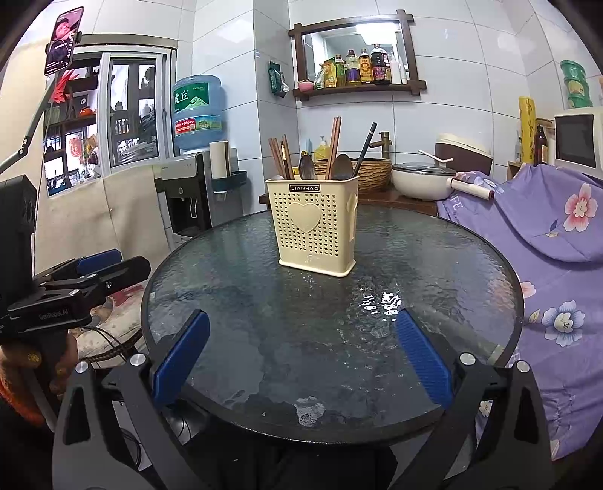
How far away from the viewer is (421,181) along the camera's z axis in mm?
763

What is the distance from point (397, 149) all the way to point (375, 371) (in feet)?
4.053

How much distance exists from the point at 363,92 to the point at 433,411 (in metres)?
1.405

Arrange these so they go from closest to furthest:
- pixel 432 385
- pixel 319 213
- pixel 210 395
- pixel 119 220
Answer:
pixel 432 385 < pixel 210 395 < pixel 319 213 < pixel 119 220

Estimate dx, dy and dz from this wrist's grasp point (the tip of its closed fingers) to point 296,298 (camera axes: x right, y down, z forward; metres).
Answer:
(-0.009, 0.044, 0.204)

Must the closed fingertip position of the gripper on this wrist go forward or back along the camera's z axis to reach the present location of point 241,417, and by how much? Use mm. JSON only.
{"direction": "forward", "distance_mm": 29}

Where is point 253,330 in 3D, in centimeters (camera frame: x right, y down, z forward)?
(-6.1, 10.9, 27.3)

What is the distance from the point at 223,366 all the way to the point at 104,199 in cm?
107.2

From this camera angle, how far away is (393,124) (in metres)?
1.094

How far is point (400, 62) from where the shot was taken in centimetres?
86.9

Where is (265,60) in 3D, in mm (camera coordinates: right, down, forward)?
(-188, -969, 939)

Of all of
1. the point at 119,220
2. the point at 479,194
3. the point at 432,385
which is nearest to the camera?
the point at 432,385

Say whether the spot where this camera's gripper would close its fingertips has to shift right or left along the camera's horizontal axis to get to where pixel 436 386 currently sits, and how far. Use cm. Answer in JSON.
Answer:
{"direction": "right", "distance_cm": 5.1}

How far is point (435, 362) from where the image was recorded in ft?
0.233

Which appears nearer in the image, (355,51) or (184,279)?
(184,279)

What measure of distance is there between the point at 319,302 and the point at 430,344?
9.67 inches

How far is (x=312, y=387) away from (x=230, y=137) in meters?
1.224

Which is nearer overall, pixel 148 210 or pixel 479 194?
pixel 479 194

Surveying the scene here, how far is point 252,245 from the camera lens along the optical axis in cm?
53.2

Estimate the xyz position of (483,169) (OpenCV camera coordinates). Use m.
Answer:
(0.829, -0.338, 0.775)

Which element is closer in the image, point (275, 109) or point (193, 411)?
point (193, 411)

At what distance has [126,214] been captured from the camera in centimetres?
90.7

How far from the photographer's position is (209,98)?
904 millimetres

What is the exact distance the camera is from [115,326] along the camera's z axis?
39.5cm

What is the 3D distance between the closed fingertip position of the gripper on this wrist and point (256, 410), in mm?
129

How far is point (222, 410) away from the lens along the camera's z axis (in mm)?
163

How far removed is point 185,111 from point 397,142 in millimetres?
1114
